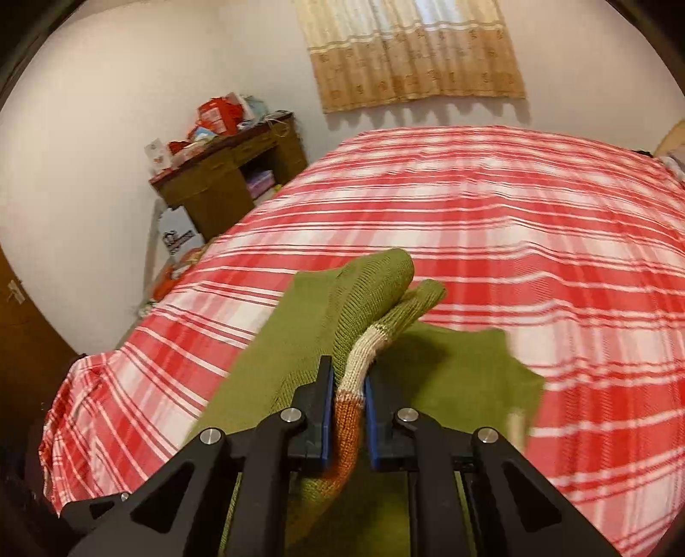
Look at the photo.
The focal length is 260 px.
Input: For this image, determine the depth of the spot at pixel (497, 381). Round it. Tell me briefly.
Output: About 0.16 m from the camera.
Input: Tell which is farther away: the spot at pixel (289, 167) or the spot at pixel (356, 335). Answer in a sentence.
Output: My answer is the spot at pixel (289, 167).
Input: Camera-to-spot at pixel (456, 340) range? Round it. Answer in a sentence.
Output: I'd estimate 0.20 m.
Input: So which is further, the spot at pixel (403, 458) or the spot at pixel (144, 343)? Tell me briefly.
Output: Looks like the spot at pixel (144, 343).
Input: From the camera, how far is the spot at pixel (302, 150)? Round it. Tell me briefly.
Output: Maybe 1.98 m.
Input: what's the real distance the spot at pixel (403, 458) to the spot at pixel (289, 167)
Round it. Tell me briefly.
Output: 2.09 m
